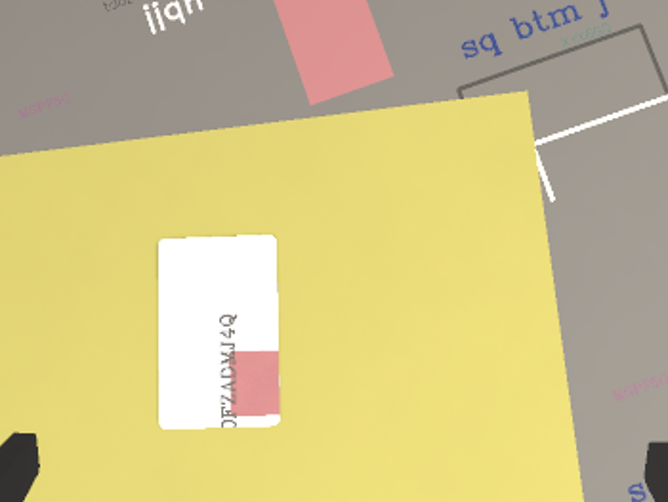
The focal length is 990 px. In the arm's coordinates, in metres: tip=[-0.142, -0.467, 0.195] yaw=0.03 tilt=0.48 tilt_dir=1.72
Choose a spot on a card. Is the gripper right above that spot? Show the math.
Card: pixel (218, 333)
Where the gripper would land: (381, 433)
Error right in the picture ≈ -0.075 m
Error up in the picture ≈ 0.043 m
Picture right, in the arm's axes = (cos(yaw), sin(yaw)) = (cos(0.03), sin(0.03)) = (1.000, 0.030)
Picture up, in the arm's axes = (-sin(yaw), cos(yaw)) = (-0.030, 1.000)
Move = error right * picture right + error up * picture up = -0.075 * (1.000, 0.030) + 0.043 * (-0.030, 1.000) = (-0.076, 0.041) m
Goal = tip + move = (-0.142, -0.467) + (-0.076, 0.041) = (-0.218, -0.426) m
Distance to move = sqrt((-0.076)^2 + 0.041^2) = 0.086 m
Lined up (within 0.02 m)? 0.086 >= 0.02, so no
